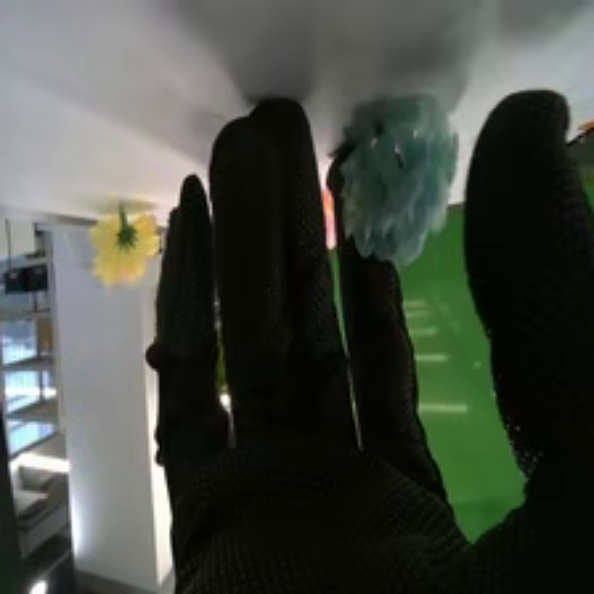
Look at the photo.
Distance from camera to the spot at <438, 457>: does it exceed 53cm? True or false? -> True.
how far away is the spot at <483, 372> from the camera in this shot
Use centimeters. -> 115.7cm from the camera.
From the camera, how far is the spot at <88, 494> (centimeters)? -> Somewhere near 287.7cm.
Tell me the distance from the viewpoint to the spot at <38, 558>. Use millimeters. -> Estimated at 3147mm.
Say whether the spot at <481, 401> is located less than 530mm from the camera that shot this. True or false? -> False.
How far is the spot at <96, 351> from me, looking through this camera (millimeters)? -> 2770mm from the camera.
